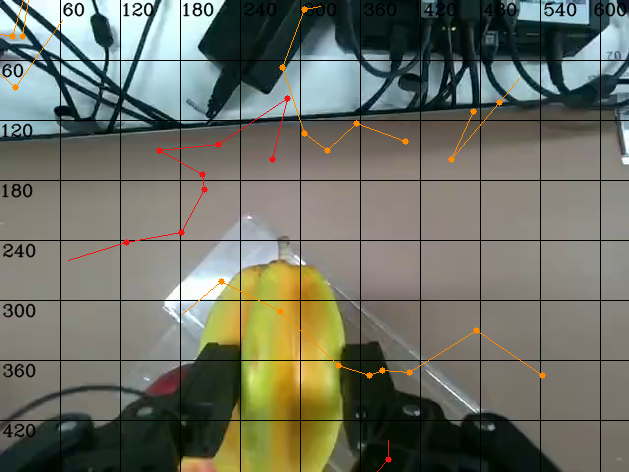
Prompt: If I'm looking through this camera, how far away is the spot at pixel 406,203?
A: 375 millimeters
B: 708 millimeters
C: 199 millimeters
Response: A

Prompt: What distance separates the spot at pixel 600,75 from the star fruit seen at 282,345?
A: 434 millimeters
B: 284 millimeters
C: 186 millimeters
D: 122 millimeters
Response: A

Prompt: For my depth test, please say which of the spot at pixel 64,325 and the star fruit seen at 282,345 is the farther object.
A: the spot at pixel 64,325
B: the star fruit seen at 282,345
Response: A

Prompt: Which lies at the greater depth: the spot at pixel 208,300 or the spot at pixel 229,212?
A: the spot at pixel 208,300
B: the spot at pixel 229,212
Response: B

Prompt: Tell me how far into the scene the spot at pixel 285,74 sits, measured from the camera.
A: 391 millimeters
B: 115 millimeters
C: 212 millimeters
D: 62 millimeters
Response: A

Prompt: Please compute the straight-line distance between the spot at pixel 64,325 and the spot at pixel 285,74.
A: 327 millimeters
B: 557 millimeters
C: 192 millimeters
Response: A

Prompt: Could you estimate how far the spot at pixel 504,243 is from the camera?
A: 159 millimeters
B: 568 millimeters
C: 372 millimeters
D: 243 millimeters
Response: C

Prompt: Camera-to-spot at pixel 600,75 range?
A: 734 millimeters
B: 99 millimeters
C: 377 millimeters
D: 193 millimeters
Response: C

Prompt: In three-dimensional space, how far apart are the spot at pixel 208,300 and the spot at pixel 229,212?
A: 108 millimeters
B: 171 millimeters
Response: B

